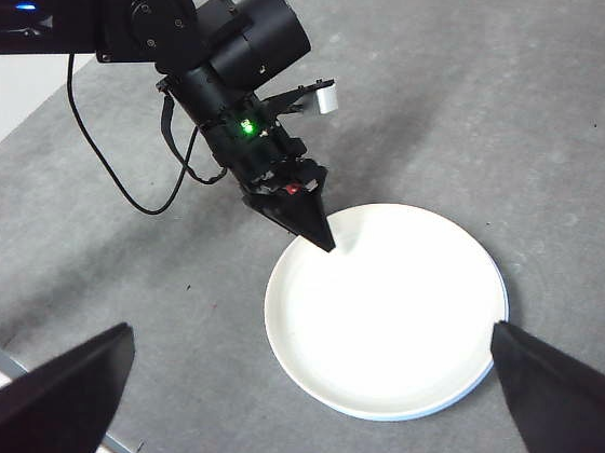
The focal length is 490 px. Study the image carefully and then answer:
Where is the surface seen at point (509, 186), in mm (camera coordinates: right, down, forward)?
(207, -41, 484)

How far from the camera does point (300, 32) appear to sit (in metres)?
0.355

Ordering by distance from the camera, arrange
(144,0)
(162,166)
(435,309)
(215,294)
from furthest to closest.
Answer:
(162,166) > (215,294) > (435,309) > (144,0)

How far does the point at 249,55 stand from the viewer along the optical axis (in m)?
0.352

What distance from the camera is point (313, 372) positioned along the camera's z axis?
422mm

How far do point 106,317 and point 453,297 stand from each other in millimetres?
357

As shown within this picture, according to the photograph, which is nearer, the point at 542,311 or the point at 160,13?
the point at 160,13

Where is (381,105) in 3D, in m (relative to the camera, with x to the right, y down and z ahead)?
(0.098, -0.150, 0.596)

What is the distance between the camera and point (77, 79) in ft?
2.692

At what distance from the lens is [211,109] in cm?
36.5

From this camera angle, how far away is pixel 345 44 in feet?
2.239

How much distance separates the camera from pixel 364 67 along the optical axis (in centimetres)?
64.4

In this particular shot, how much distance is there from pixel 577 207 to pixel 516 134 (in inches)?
4.25

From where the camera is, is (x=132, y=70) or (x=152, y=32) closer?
(x=152, y=32)

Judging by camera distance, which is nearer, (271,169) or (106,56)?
(106,56)

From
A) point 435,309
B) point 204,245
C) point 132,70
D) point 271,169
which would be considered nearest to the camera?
point 271,169

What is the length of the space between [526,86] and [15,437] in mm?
590

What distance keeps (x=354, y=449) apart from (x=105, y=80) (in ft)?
2.247

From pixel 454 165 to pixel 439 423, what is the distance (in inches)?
10.35

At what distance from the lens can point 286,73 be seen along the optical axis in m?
0.681

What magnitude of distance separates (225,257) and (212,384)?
13.5 cm

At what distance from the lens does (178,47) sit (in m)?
0.337

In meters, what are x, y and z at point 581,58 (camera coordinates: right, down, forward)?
(0.319, -0.192, 0.551)
